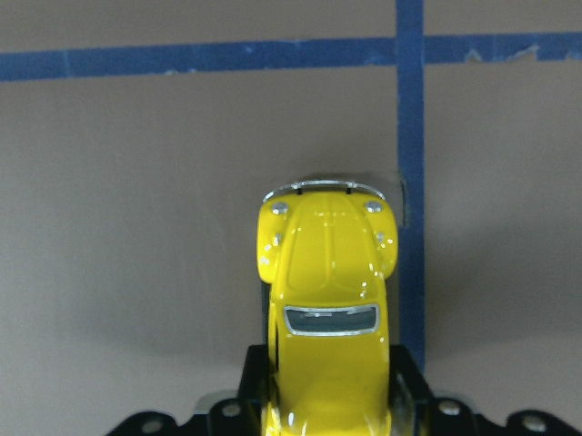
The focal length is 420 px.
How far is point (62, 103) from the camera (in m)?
0.152
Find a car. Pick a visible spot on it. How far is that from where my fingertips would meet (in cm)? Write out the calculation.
Where the fingertips would meet: at (326, 370), depth ≈ 16.0 cm
Car: at (328, 232), depth ≈ 13.2 cm
Forward = object depth - fingertip depth = 13.2 - 16.0 = -2.8 cm
Right of the fingertips ≈ -0.1 cm
Down from the fingertips ≈ -5.4 cm
Total distance = √(forward² + right² + down²) = √((-2.8)² + (-0.1)² + (-5.4)²) = 6.1 cm
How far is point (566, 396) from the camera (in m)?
0.174
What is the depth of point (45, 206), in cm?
15.7
